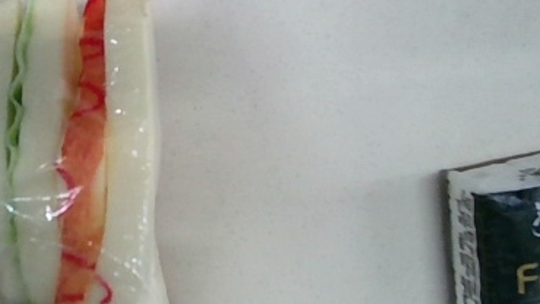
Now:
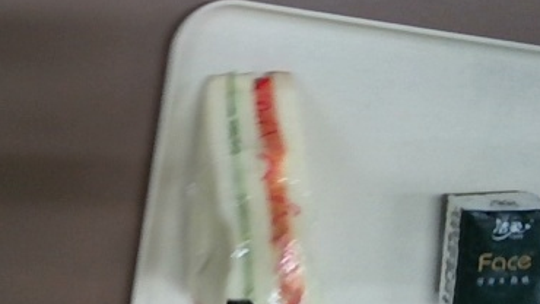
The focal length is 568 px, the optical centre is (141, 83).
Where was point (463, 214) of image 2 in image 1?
[477, 201]
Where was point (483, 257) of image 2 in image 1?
[524, 271]
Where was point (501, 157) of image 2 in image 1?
[523, 96]
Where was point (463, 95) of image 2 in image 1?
[446, 3]
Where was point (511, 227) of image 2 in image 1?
out of view
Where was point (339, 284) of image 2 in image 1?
out of view
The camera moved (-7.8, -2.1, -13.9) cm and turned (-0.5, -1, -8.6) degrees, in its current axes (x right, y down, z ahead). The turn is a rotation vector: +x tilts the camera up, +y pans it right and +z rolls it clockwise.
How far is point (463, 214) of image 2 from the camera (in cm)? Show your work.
Match in image 1: (477, 201)
Lens distortion: small
Corrected for the turn = (477, 201) rotated by (0.5, 1, 8.6) degrees = (468, 247)
Disparity in y = 247 - 214 = 33 px
Pixels from centre = 247 - 83 = 164 px
Depth = (focal length * move down - pixels from centre * move ahead) / disparity = (568 * (-2.1) - 164 * (-13.9)) / 33 = (-1192.8 - (-2279.6)) / 33 = 1086.8 / 33 = 32.9 cm
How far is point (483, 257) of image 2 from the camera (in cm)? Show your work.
Match in image 1: (524, 271)
Lens distortion: small
Corrected for the turn = (524, 271) rotated by (0.5, 1, 8.6) degrees = (505, 324)
Disparity in y = 324 - 257 = 67 px
Pixels from centre = 324 - 83 = 241 px
Depth = (focal length * move down - pixels from centre * move ahead) / disparity = (568 * (-2.1) - 241 * (-13.9)) / 67 = (-1192.8 - (-3349.9)) / 67 = 2157.1 / 67 = 32.2 cm
